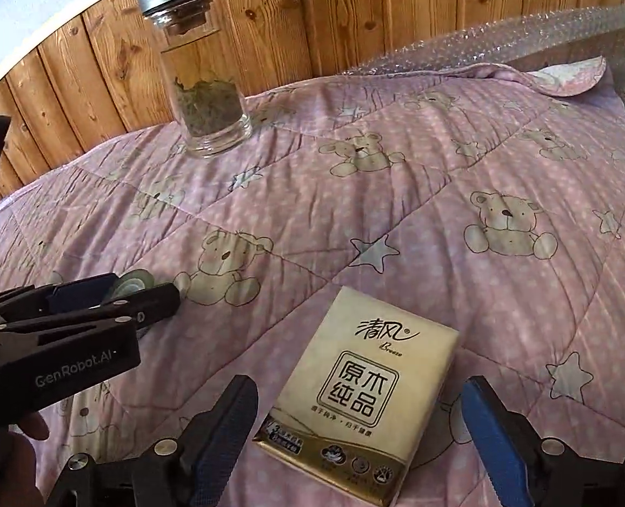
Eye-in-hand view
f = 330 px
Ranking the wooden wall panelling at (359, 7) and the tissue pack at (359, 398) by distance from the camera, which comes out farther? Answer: the wooden wall panelling
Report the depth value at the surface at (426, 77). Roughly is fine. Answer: around 349 mm
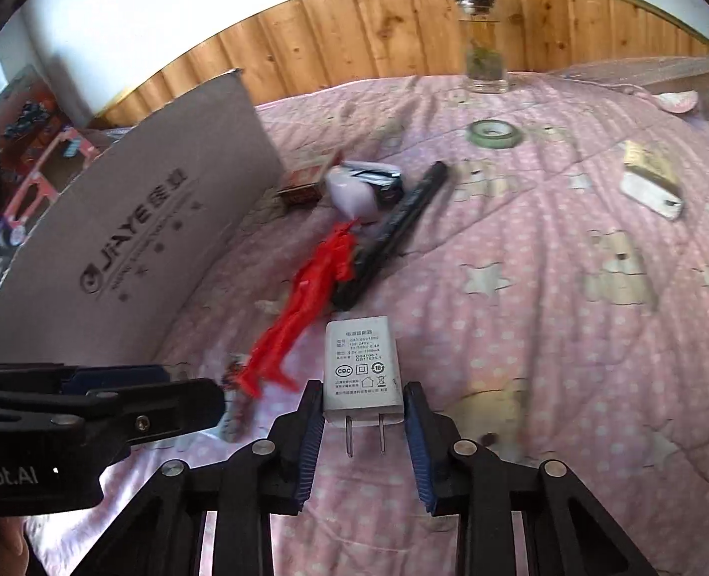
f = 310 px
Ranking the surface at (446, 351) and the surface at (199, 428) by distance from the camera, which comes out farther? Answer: the surface at (446, 351)
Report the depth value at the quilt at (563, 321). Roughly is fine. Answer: around 122 mm
